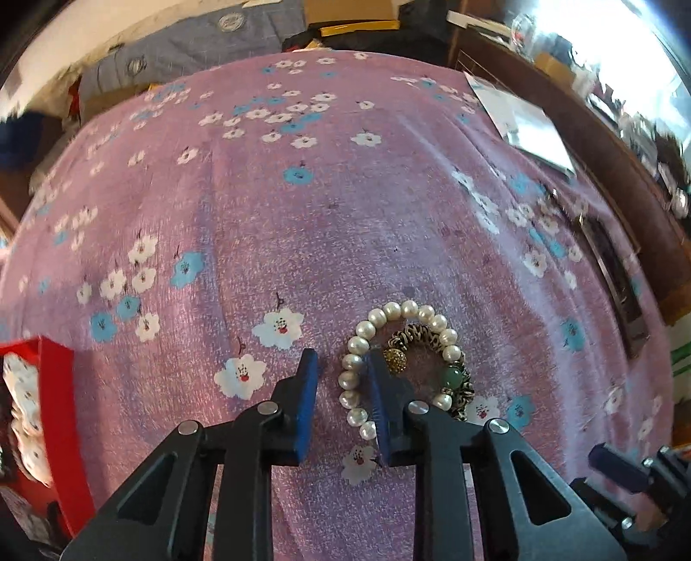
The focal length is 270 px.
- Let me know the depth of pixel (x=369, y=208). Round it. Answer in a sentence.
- The z-distance from the camera to pixel (x=369, y=208) is 17 centimetres.
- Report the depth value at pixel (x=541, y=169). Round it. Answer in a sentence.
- The z-distance from the camera to pixel (x=541, y=169) is 22 centimetres.
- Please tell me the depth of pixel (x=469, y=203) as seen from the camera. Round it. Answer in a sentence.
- Pixel (x=469, y=203) sits 18 centimetres from the camera.
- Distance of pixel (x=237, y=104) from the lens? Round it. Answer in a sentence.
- The estimated depth of pixel (x=237, y=104) from the camera is 23 centimetres.
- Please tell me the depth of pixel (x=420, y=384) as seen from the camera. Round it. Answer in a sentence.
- Looking through the camera, pixel (x=420, y=384) is about 13 centimetres away.
